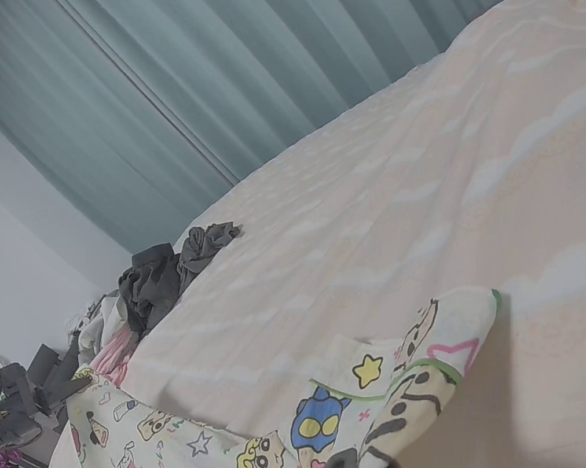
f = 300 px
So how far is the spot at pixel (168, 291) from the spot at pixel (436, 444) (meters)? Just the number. 0.725
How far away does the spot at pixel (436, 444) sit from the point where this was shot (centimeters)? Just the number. 9.6
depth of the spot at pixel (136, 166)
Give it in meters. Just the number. 1.973
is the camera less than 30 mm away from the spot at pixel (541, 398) no
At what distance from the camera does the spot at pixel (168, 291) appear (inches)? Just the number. 28.3
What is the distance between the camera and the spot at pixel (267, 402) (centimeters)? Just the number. 22.3
